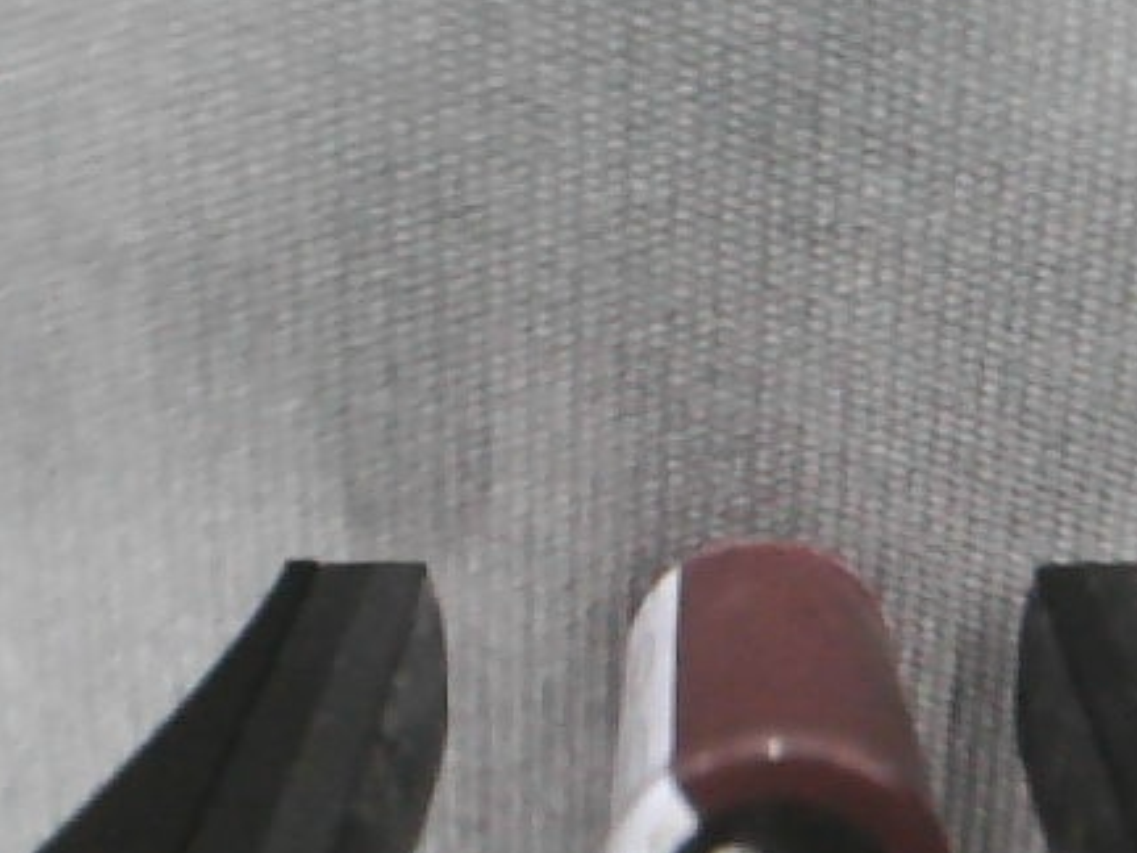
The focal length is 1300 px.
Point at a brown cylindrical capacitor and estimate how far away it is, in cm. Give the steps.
Pixel: (783, 738)
Endpoints: (617, 759), (922, 759)
Size in the image = 922 - 617 = 305 px
Real size ≈ 2.7 cm
Distance = focal length × real size / size in the image = 1300 × 2.7 / 305 = 11.5 cm
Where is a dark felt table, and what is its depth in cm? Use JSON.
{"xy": [735, 106], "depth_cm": 12.8}
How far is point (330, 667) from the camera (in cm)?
9.3
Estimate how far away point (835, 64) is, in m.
0.128
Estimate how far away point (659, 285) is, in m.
0.132
